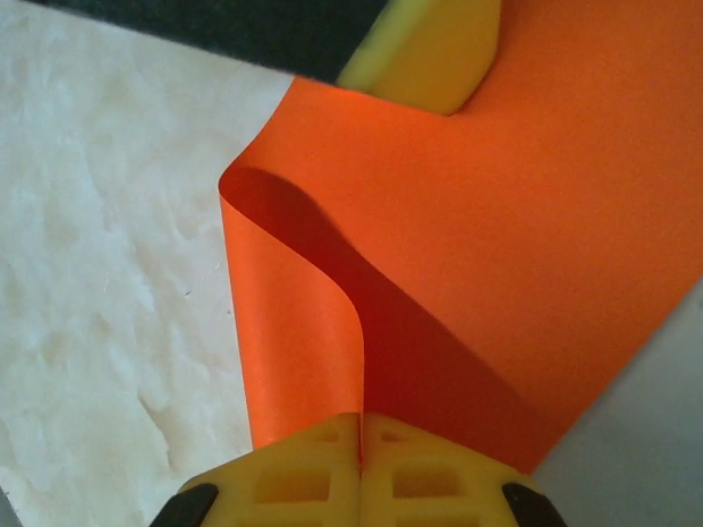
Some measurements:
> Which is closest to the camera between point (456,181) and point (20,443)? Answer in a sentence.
Between point (20,443) and point (456,181), the nearer to the camera turns out to be point (456,181).
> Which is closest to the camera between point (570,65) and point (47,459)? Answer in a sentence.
Between point (47,459) and point (570,65), the nearer to the camera turns out to be point (570,65).
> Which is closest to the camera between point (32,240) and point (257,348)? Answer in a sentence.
Between point (257,348) and point (32,240), the nearer to the camera turns out to be point (257,348).
